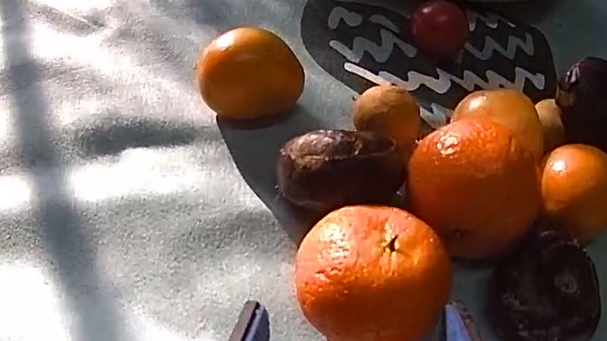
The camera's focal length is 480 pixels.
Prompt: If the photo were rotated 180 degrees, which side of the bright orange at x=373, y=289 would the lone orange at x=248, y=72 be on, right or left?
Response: right

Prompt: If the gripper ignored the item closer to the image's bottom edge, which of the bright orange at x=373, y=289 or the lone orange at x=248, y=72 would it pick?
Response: the lone orange

